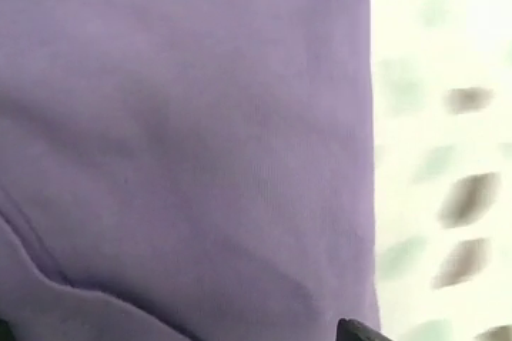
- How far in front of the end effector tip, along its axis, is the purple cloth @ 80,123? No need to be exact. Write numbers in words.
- Three centimetres.
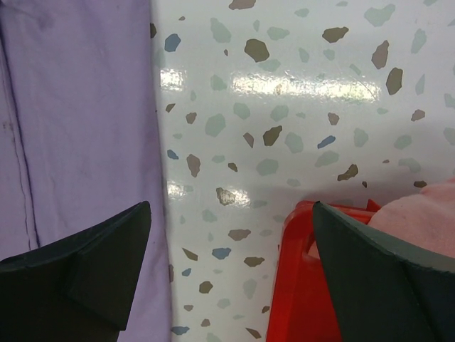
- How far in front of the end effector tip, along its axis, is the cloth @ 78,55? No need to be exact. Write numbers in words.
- Fifteen centimetres.
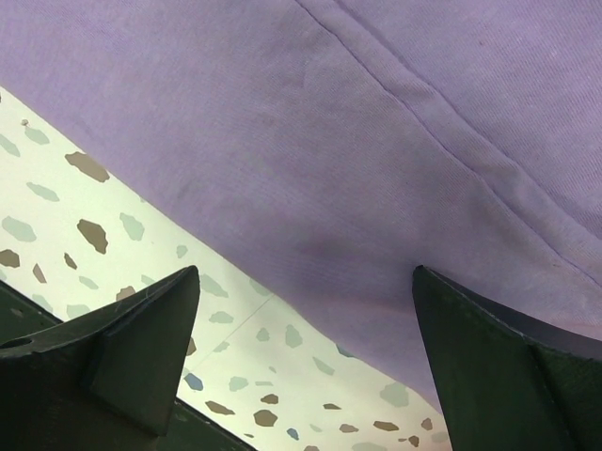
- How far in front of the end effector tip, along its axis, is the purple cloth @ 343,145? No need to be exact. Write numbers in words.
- Three centimetres.
